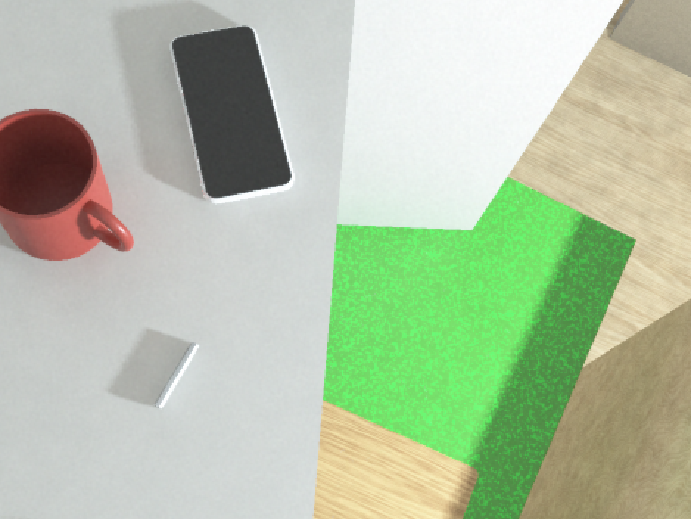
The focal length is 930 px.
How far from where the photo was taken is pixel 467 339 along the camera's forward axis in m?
1.408

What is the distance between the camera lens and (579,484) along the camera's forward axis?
5.481ft

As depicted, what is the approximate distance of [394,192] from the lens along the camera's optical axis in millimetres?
1329

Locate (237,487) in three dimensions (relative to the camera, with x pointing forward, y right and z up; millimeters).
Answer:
(675, -79, -167)

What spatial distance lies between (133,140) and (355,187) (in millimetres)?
588

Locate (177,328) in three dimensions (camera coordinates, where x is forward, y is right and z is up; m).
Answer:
(0.710, -0.129, -0.053)

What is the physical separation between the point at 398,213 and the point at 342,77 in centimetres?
61.4

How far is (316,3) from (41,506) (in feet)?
1.554

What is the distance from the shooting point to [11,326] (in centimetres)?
69.6

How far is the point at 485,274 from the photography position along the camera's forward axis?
144.6 cm

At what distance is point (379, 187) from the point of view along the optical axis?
1315mm

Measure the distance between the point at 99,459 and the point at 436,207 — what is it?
80.7 centimetres

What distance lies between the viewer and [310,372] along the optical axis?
710 millimetres

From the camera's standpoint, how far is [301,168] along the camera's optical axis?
2.514 feet

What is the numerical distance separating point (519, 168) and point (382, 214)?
1.259 m

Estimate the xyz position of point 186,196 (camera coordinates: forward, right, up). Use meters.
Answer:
(0.747, -0.128, 0.050)

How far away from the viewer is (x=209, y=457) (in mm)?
680

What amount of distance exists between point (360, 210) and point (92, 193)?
760mm
